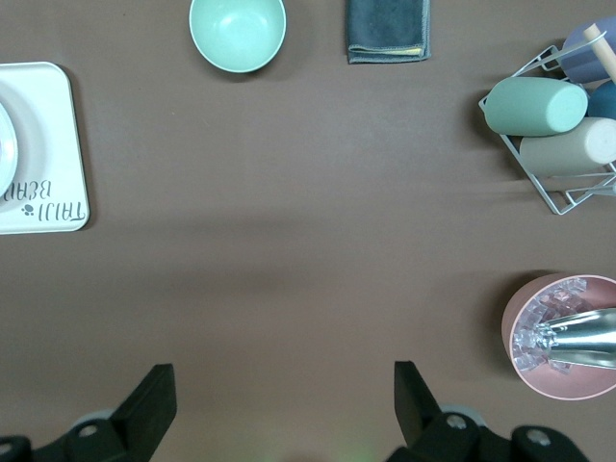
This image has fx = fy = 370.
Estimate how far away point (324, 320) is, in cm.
64.3
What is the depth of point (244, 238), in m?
0.621
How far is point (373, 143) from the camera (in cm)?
59.0
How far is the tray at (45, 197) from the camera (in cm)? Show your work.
True size ≈ 27.2 cm
Edges: (44, 63), (44, 232)
Apparent size = 232 − 63 = 169 px
Depth = focal length × true size / apparent size = 370 × 27.2 / 169 = 59.6 cm
